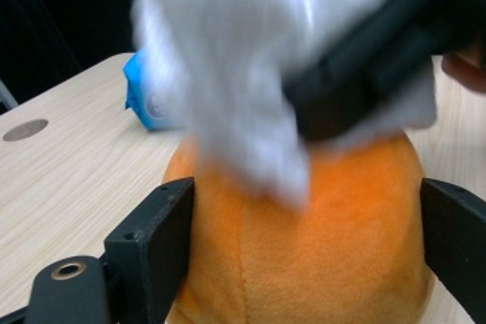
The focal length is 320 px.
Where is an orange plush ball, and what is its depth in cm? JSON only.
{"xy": [312, 258], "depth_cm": 7.4}
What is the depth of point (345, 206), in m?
0.078
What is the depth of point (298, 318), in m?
0.072
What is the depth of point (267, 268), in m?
0.074
